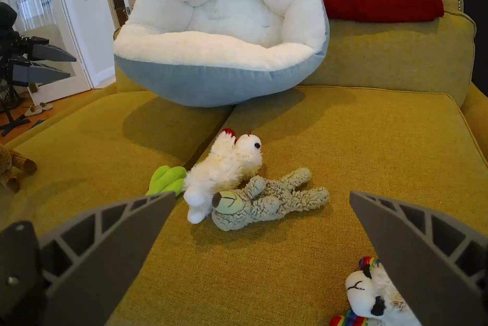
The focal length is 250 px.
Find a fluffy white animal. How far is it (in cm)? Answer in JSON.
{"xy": [233, 161], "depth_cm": 36.9}
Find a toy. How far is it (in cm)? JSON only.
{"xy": [265, 199], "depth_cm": 31.1}
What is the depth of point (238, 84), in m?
0.489
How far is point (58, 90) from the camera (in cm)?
304.8
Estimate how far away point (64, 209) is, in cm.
37.4
